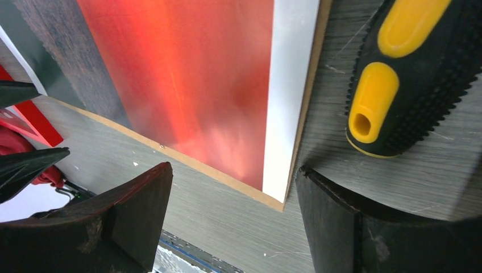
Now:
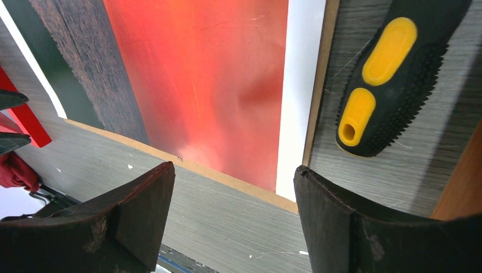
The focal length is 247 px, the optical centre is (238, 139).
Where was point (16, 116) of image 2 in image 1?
[25, 118]
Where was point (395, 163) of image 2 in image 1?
[429, 158]
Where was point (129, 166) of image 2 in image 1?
[135, 164]
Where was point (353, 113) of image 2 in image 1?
[367, 99]
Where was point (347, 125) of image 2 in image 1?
[359, 116]
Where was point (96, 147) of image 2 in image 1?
[101, 145]
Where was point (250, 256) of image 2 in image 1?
[264, 254]
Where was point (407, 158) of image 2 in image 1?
[446, 152]
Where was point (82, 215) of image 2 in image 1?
on the gripper
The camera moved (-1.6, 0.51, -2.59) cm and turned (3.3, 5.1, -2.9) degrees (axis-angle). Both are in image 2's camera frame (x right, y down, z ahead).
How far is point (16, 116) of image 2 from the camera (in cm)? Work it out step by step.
Match in image 1: (25, 118)
Lens distortion: small
With the camera's turn undone = (25, 118) rotated by (-3.3, -5.1, 2.9) degrees = (-14, 119)
Shift in x = -14 - 16 = -30 px
Pixels from centre = -14 - 238 = -252 px
Depth = (focal length × move right - pixels from centre × move ahead) / shift = (247 × (-1.6) - (-252) × (-2.59)) / (-30) = (-395.2 - 652.68) / (-30) = -1047.88 / (-30) = 34.9 cm
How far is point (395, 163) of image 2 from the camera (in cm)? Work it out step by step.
Match in image 1: (429, 158)
Lens distortion: small
With the camera's turn undone = (429, 158) rotated by (-3.3, -5.1, 2.9) degrees = (396, 179)
Shift in y = 179 - 163 = 16 px
Pixels from centre = 179 - 139 = 40 px
Depth = (focal length × move down - pixels from centre × move ahead) / shift = (247 × 0.51 - 40 × (-2.59)) / 16 = (125.97 - (-103.6)) / 16 = 229.57 / 16 = 14.3 cm
